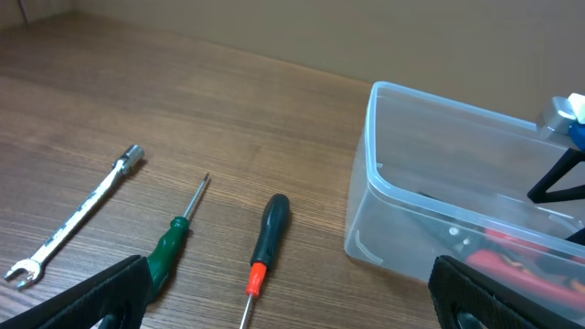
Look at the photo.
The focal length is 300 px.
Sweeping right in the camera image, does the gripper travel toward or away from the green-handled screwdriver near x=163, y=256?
away from
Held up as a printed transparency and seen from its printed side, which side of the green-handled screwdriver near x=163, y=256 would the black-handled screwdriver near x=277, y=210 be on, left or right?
right
